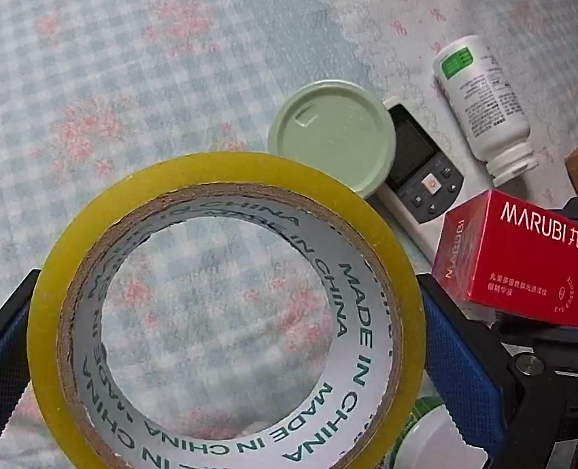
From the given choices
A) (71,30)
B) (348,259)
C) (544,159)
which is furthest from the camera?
(544,159)

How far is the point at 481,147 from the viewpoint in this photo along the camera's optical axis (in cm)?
27.2

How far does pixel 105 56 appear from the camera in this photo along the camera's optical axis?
0.242 meters

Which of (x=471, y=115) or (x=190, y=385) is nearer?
(x=190, y=385)

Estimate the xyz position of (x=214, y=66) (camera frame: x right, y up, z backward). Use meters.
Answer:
(-0.048, 0.111, -0.259)

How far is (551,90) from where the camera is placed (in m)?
0.329

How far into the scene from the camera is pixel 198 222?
0.768 feet

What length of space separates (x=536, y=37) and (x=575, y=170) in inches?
5.92

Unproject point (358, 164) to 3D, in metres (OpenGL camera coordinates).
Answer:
(0.036, 0.035, -0.214)

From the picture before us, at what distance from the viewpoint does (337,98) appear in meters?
0.215

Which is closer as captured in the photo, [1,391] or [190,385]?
[1,391]

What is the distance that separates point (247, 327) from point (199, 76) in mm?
160

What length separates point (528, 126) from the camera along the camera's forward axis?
0.259 m

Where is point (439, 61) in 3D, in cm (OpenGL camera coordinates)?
(11.6, 12.3, -28.0)

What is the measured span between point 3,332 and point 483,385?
99mm

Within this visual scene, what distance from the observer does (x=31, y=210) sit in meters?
0.210

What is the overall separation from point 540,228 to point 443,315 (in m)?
0.086

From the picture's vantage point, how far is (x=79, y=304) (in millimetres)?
83

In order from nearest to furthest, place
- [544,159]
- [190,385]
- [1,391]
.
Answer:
[1,391], [190,385], [544,159]

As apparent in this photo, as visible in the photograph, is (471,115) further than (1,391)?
Yes

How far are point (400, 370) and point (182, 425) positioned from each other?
0.154 m

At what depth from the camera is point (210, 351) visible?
220 millimetres
